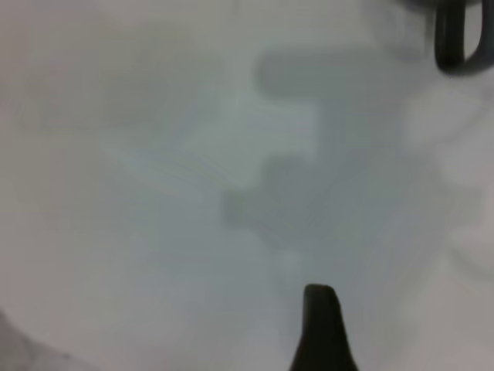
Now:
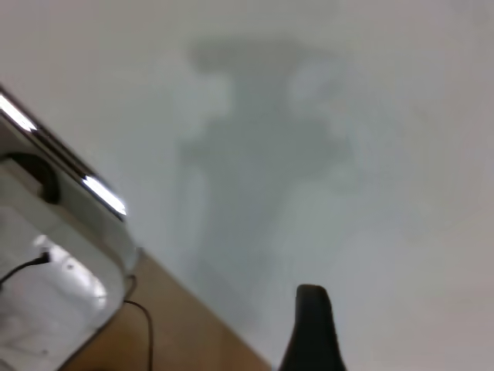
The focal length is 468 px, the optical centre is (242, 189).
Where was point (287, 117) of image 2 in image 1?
[173, 67]
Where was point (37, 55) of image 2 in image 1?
out of view
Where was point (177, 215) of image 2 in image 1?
[69, 275]
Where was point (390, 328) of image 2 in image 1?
[473, 342]
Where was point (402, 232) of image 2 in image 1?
[438, 186]
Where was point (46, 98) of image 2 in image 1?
out of view
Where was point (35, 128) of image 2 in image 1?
out of view
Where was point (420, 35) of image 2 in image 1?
out of view
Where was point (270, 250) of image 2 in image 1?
[232, 281]
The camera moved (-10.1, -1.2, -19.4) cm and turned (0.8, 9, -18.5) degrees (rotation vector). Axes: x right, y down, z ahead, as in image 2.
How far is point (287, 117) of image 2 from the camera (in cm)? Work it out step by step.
Match in image 1: (173, 67)
Lens distortion: small
Corrected for the turn = (173, 67) rotated by (-0.8, -9, 18.5) degrees = (140, 42)
Shift in x = 140 - 287 = -147 px
Pixels from centre = 140 - 242 = -102 px
Depth = (focal length * move right - pixels from centre * move ahead) / shift = (468 * (-10.1) - (-102) * (-19.4)) / (-147) = (-4726.8 - 1978.8) / (-147) = -6705.6 / (-147) = 45.6 cm
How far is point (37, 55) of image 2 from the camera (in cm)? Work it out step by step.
Match in image 1: out of view, so can't triangulate
Estimated depth ~ 42.3 cm
